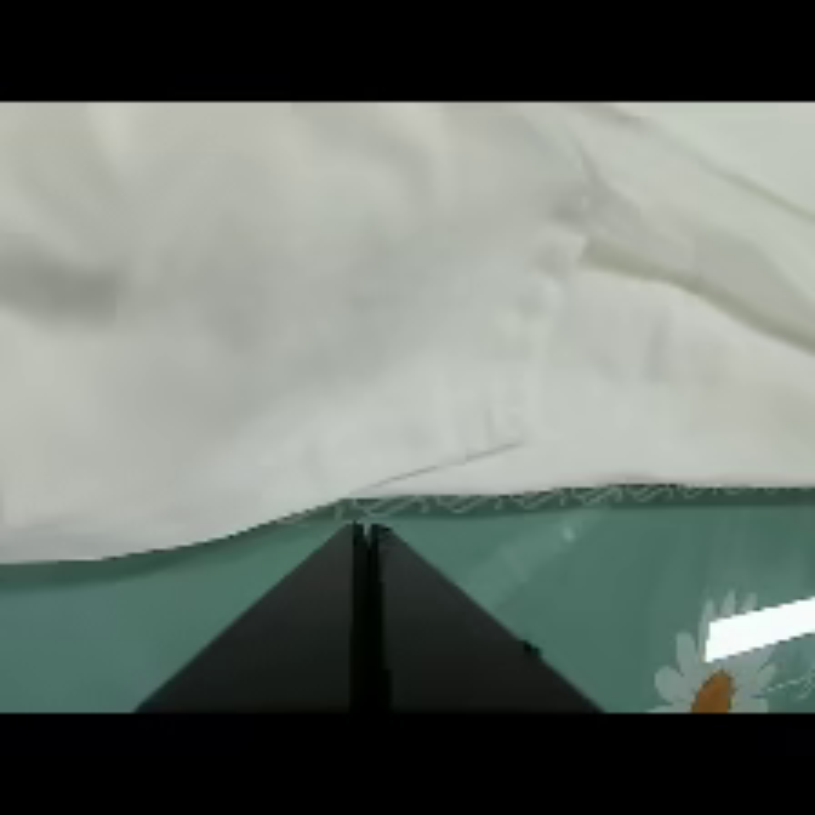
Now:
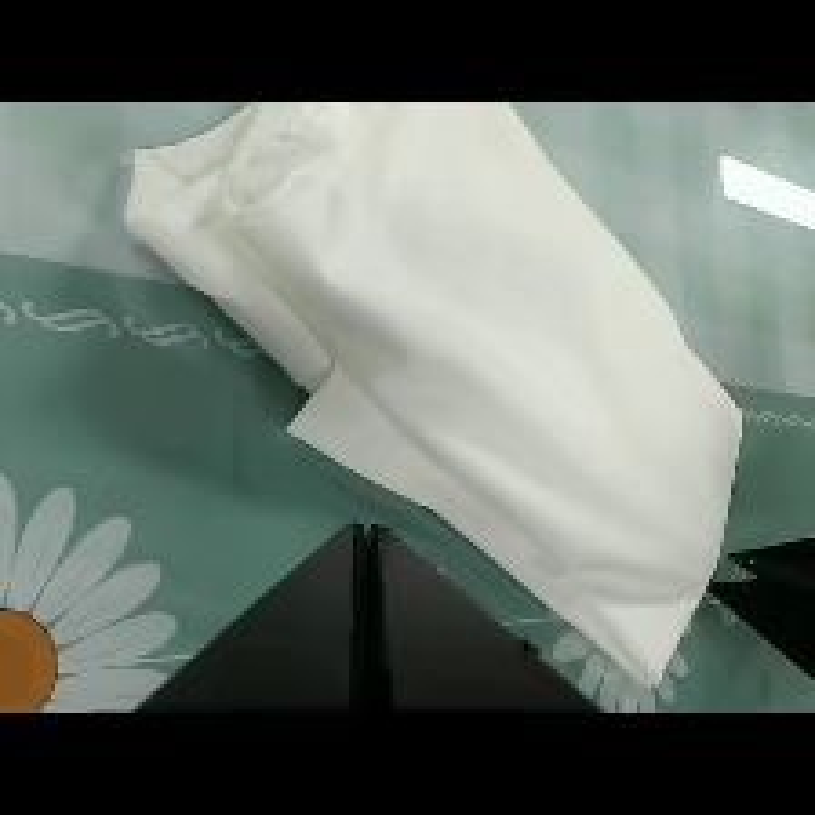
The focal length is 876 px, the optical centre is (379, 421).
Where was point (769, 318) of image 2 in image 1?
out of view
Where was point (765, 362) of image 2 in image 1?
out of view
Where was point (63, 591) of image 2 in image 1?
out of view
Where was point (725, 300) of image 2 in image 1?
out of view
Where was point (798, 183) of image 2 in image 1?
out of view
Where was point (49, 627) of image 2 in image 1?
out of view
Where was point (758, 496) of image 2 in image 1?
out of view
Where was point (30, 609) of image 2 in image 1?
out of view
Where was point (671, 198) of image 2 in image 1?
out of view
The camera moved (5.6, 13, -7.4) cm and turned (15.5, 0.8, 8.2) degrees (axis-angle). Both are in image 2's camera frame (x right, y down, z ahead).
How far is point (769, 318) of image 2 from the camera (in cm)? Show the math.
In image 1: out of view, so can't triangulate
Estimated depth: about 58.5 cm
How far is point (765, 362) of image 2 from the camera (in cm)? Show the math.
In image 1: out of view, so can't triangulate
Estimated depth: about 57.5 cm
